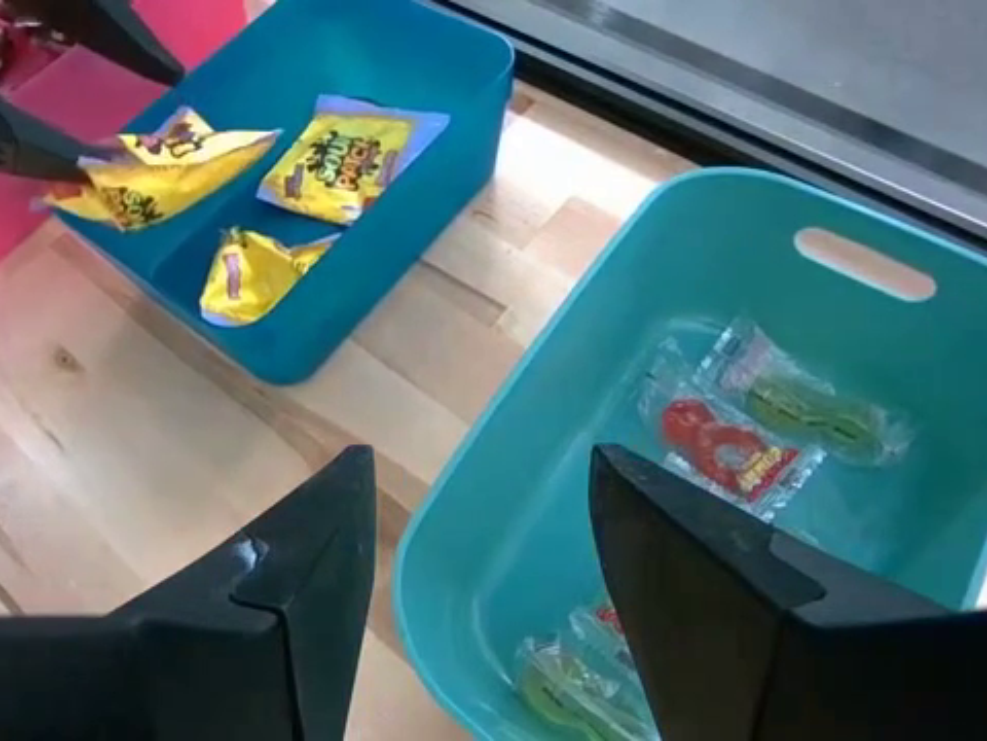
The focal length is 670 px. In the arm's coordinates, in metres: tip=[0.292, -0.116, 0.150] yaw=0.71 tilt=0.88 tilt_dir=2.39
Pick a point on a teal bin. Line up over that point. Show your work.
Teal bin: at (971, 357)
Where the gripper would land: (523, 624)
Gap right in the picture ≈ 0.157 m
Gap up in the picture ≈ 0.076 m
Picture right, in the arm's axes = (cos(yaw), sin(yaw)) = (cos(0.71), sin(0.71)) = (0.758, 0.652)
Picture up, in the arm's axes = (-sin(yaw), cos(yaw)) = (-0.652, 0.758)
Move = gap right × picture right + gap up × picture up = 0.157 × (0.758, 0.652) + 0.076 × (-0.652, 0.758) = (0.069, 0.160) m
New position = tip + move = (0.292, -0.116) + (0.069, 0.160) = (0.361, 0.044) m
Distance to move = √(0.069² + 0.160²) = 0.174 m
Lined up already (within 0.02 m)? 0.174 ≥ 0.02, so no
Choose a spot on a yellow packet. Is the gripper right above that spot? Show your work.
Yellow packet: at (181, 161)
Where the gripper would land: (523, 624)
Gap right in the picture ≈ -0.110 m
Gap up in the picture ≈ 0.143 m
Picture right, in the arm's axes = (cos(yaw), sin(yaw)) = (cos(0.71), sin(0.71)) = (0.758, 0.652)
Picture up, in the arm's axes = (-sin(yaw), cos(yaw)) = (-0.652, 0.758)
Move = gap right × picture right + gap up × picture up = -0.110 × (0.758, 0.652) + 0.143 × (-0.652, 0.758) = (-0.177, 0.037) m
New position = tip + move = (0.292, -0.116) + (-0.177, 0.037) = (0.115, -0.079) m
Distance to move = √((-0.177)² + 0.037²) = 0.181 m
Lined up (within 0.02 m)? 0.181 ≥ 0.02, so no
